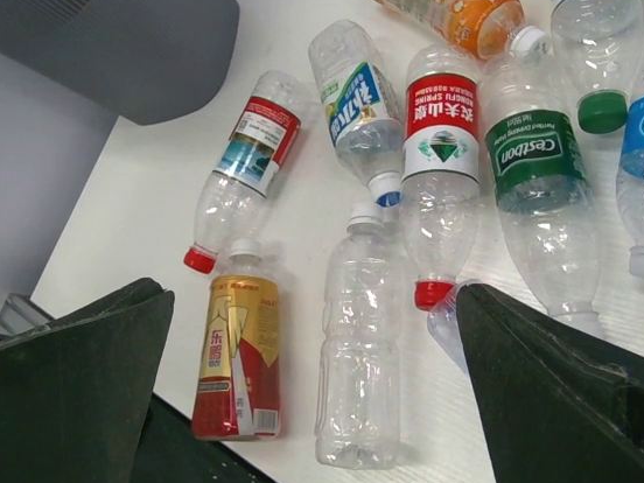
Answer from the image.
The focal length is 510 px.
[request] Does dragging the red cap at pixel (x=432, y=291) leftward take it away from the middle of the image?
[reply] no
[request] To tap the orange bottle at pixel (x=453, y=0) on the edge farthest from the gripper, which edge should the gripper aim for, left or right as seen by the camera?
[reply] right
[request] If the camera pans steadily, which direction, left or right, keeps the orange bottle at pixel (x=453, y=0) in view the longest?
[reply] right
